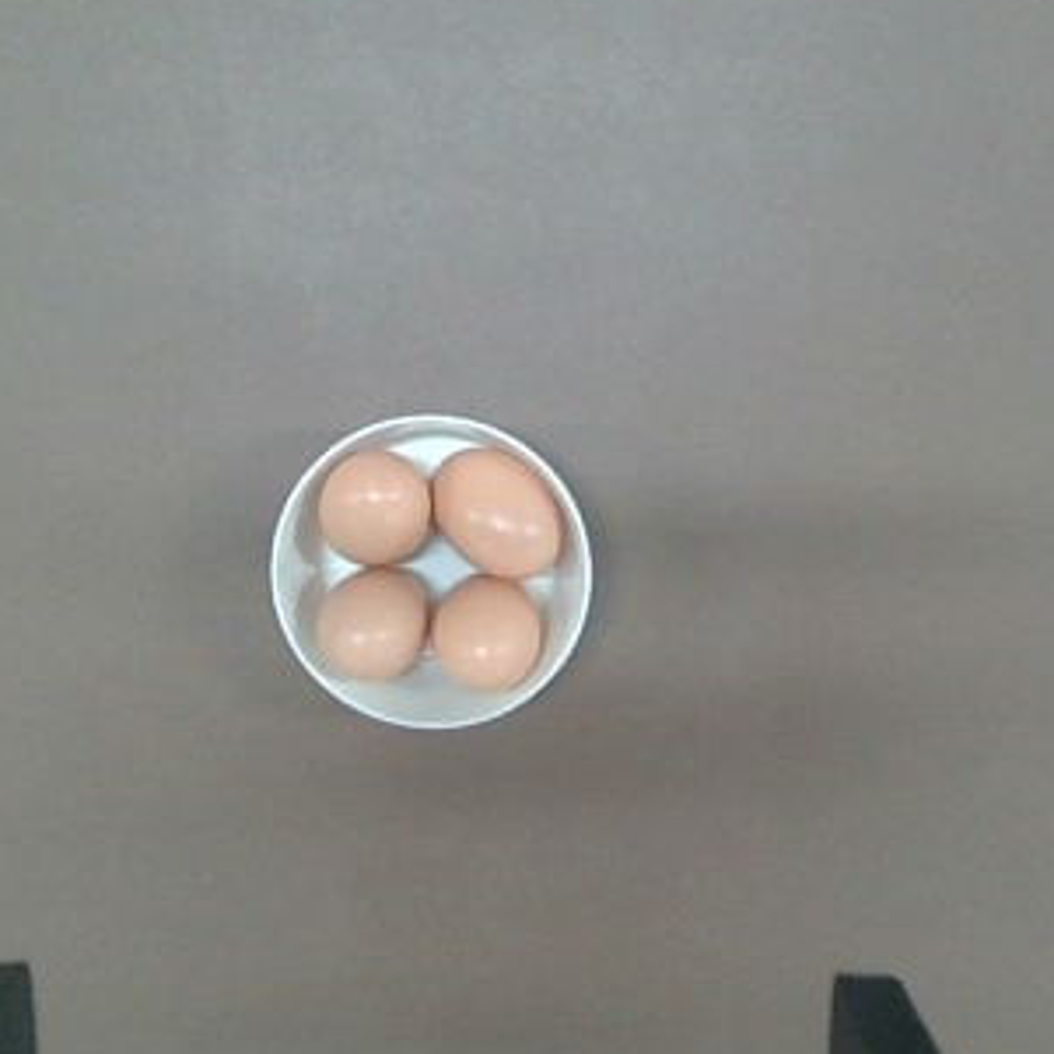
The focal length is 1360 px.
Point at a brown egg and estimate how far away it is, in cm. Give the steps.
Location: (491, 621)
Edge pixels: (486, 576), (486, 691)
Size in pixels = 691 - 576 = 115 px
Actual size ≈ 4.4 cm
Depth = focal length · actual size / size in pixels = 1360 · 4.4 / 115 = 52.0 cm
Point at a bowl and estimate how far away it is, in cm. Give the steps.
Location: (309, 569)
Edge pixels: (271, 572), (590, 572)
Size in pixels = 590 - 271 = 319 px
Actual size ≈ 12.1 cm
Depth = focal length · actual size / size in pixels = 1360 · 12.1 / 319 = 51.6 cm
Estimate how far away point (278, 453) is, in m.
0.55
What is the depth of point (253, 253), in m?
0.53
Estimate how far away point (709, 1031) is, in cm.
58.7
